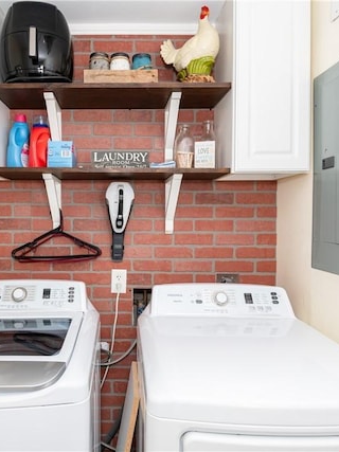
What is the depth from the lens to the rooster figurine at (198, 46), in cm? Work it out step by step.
Edges: (203, 5), (202, 82)
True span across the view ~ 34.2 cm
Apparent span = sqrt((203 - 202)**2 + (82 - 5)**2) = 77 px
Focal length ~ 410 px
Depth = focal length * true span / apparent span = 410 * 34.2 / 77 = 182.1 cm
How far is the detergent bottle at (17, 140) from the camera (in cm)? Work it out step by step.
Edges: (19, 113), (16, 167)
True span across the view ~ 25.7 cm
Apparent span = sqrt((19 - 16)**2 + (167 - 113)**2) = 54 px
Depth = focal length * true span / apparent span = 410 * 25.7 / 54 = 195.1 cm
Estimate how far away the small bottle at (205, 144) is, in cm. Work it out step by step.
Edges: (205, 120), (205, 168)
True span across the view ~ 21.7 cm
Apparent span = 168 - 120 = 48 px
Depth = focal length * true span / apparent span = 410 * 21.7 / 48 = 185.4 cm
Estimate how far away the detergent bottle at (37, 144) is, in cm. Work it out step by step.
Edges: (42, 115), (37, 167)
True span across the view ~ 25.0 cm
Apparent span = sqrt((42 - 37)**2 + (167 - 115)**2) = 52 px
Depth = focal length * true span / apparent span = 410 * 25.0 / 52 = 197.1 cm
